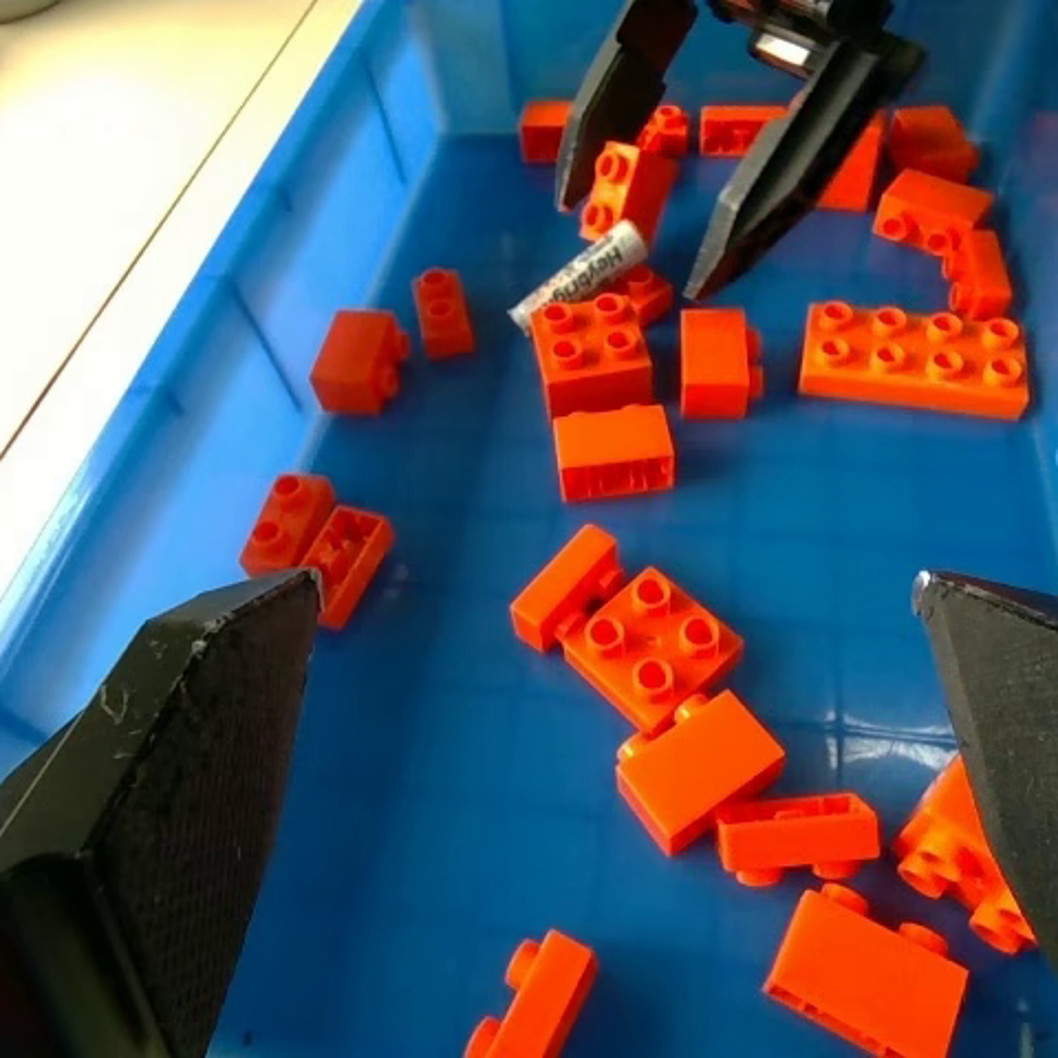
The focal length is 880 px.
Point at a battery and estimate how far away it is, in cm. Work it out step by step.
Pixel: (574, 278)
Edge pixels: (519, 325), (640, 234)
Apparent size = sqrt((640 - 519)**2 + (325 - 234)**2) = 151 px
True size ~ 4.5 cm
Distance from the camera = focal length * true size / apparent size = 880 * 4.5 / 151 = 26.2 cm
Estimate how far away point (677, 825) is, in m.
0.17
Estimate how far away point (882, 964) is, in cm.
15.2
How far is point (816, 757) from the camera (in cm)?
18.9
